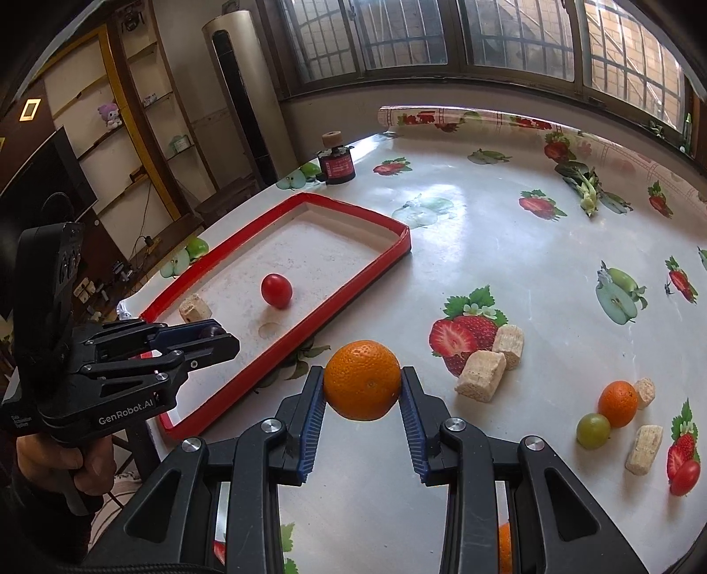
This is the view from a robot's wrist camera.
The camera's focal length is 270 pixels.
A robot must reject the incorrect claim about distance to the camera. Which does it reject: the orange fruit seen at x=362, y=375 is nearer or the red tomato seen at x=276, y=289 is nearer?

The red tomato is nearer

Suppose the orange fruit seen at x=362, y=375 and the red tomato seen at x=276, y=289 traded spots. Would the orange fruit seen at x=362, y=375 then be nearer the camera than the red tomato seen at x=276, y=289?

No

